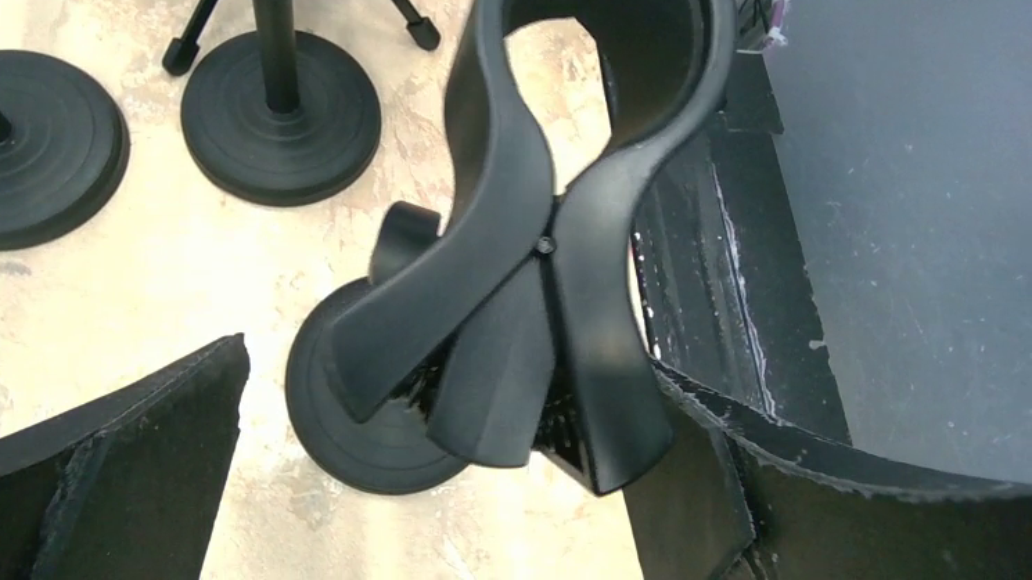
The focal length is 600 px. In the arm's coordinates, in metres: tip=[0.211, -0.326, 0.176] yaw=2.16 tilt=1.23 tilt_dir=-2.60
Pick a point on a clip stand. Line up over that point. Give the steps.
Clip stand: at (2, 143)
Going straight down, the gripper lands at: (421, 350)
Error right in the image ≈ -0.198 m
Error up in the image ≈ 0.127 m
Image right, in the arm's axes = (cos(yaw), sin(yaw)) = (cos(2.16), sin(2.16)) = (-0.556, 0.831)
Image up, in the arm's axes = (-sin(yaw), cos(yaw)) = (-0.831, -0.556)
Move = error right · image right + error up · image up = -0.198 · (-0.556, 0.831) + 0.127 · (-0.831, -0.556) = (0.005, -0.235) m
Goal = tip + move = (0.211, -0.326) + (0.005, -0.235) = (0.216, -0.561) m
Distance to move = √(0.005² + (-0.235)²) = 0.235 m
Lined up before the move (within 0.02 m)? 0.235 ≥ 0.02, so no
